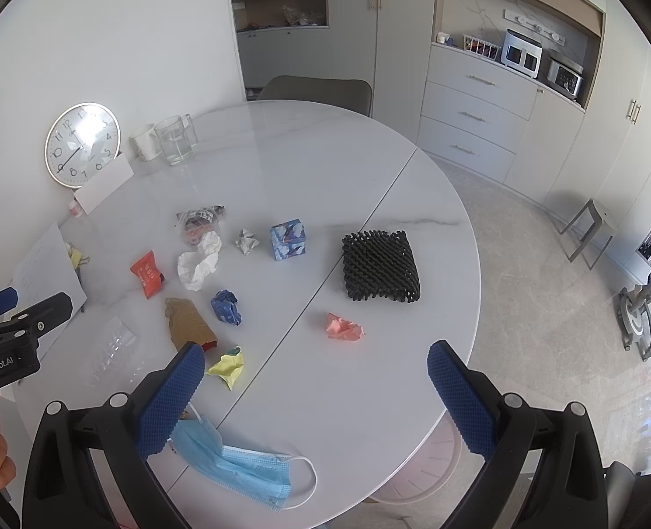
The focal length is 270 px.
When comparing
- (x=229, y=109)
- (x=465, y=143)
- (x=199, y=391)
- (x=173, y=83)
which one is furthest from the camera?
(x=465, y=143)

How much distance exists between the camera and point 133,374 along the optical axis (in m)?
0.31

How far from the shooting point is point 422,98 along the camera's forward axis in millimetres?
1622

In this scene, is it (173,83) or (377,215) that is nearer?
(377,215)

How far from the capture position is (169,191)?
1.818 feet

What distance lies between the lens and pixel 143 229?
1.582ft

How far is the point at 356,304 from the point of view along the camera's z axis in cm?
38.2

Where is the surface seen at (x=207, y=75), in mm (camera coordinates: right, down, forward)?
(-445, -730, 776)

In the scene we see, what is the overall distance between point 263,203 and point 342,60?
189.0 centimetres

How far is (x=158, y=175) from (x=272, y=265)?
477 mm

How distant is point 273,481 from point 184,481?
128 mm

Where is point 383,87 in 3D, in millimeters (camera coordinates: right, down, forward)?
(451, -1344, 1708)

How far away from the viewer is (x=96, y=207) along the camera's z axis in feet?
1.81

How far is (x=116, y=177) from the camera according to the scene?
0.57 m

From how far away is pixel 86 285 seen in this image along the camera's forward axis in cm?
39.8

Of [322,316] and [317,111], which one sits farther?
[317,111]

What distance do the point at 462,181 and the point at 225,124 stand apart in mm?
1703

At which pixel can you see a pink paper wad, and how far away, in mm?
(345, 328), 345 mm
